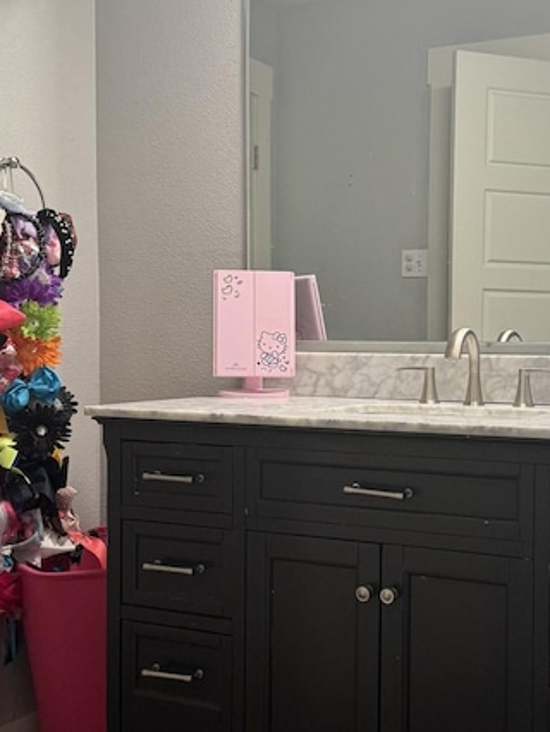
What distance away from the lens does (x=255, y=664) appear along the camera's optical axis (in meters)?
2.00

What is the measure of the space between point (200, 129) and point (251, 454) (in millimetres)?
1056

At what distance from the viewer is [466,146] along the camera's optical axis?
2.37 meters

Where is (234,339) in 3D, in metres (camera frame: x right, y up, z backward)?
(-0.09, 0.06, -2.48)

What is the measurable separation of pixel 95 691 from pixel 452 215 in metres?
1.35

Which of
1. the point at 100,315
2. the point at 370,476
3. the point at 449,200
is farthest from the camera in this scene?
the point at 100,315

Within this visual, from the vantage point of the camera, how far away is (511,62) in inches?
91.4

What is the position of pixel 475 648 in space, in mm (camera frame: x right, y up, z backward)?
(339, -479, -1776)

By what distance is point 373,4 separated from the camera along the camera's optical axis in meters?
2.50

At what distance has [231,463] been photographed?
2017 mm

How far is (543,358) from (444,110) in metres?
0.61

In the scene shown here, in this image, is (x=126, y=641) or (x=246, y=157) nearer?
(x=126, y=641)

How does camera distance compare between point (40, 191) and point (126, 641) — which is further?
point (40, 191)

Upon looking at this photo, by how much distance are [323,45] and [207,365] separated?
0.83 metres

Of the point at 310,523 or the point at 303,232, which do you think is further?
the point at 303,232

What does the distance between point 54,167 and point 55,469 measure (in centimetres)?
78

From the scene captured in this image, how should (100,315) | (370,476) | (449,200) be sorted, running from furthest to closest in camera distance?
(100,315)
(449,200)
(370,476)

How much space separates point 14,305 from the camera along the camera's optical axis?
8.05 feet

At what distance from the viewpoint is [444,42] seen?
2416mm

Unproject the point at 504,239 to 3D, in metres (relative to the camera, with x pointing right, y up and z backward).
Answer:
(0.50, 0.28, -2.31)

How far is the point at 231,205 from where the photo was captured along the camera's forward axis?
8.78ft

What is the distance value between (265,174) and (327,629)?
1.18 meters

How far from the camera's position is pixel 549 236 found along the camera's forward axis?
7.39ft
